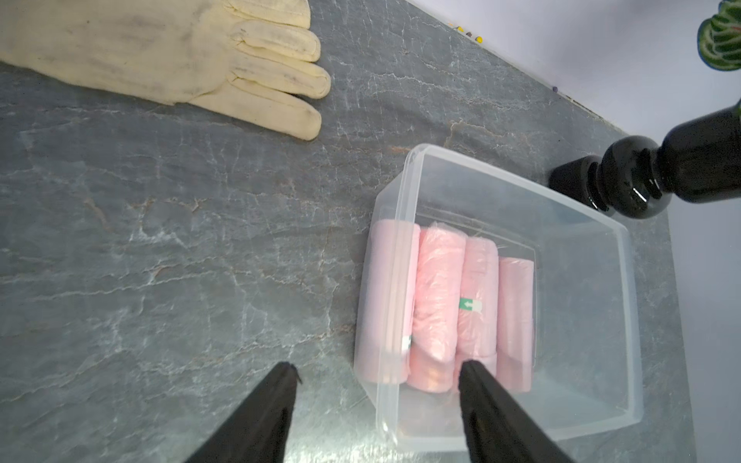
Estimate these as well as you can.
If this photo were flipped top-to-bottom, would the cream fabric glove appear to the right or left of the black vase?
Left
Counting pixel columns from the left edge, does the cream fabric glove sit in a lower-numbered column than the black vase?
Yes
With depth measured from the camera, does `depth(the cream fabric glove) > depth(the black vase)` hold?
No
Would the black vase lead if the cream fabric glove and the black vase got reeled in toward the camera together?
No
